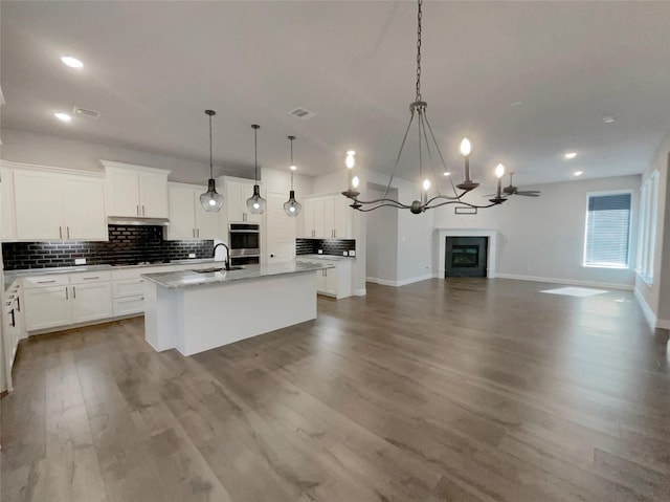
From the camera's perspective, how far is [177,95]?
10.1 feet

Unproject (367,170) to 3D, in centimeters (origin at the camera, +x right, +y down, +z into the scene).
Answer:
(75, -183, 646)

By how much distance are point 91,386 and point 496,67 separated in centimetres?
475

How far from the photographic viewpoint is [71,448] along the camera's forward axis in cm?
192

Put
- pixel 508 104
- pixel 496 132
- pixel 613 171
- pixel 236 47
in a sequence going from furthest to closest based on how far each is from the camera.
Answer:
1. pixel 613 171
2. pixel 496 132
3. pixel 508 104
4. pixel 236 47

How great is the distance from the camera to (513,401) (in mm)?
2449

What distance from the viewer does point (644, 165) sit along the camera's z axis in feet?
19.9

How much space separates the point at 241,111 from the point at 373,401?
11.4 feet

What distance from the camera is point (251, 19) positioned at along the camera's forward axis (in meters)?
2.00

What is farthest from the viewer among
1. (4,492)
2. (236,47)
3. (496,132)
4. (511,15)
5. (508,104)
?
(496,132)

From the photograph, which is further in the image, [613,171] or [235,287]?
[613,171]

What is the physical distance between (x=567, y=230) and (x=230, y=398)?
376 inches

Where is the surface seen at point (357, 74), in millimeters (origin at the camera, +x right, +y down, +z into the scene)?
(210, -1640, 2648)

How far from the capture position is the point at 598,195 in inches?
301

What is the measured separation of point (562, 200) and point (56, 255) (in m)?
11.6

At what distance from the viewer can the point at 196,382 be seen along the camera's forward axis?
9.11 feet

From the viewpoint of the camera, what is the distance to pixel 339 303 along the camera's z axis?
592 cm

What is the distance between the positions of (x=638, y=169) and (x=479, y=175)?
3.28m

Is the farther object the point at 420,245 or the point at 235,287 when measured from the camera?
the point at 420,245

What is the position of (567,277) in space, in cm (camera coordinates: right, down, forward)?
(665, 75, 811)

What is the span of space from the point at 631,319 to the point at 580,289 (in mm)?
2774

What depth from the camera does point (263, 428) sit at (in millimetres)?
2121
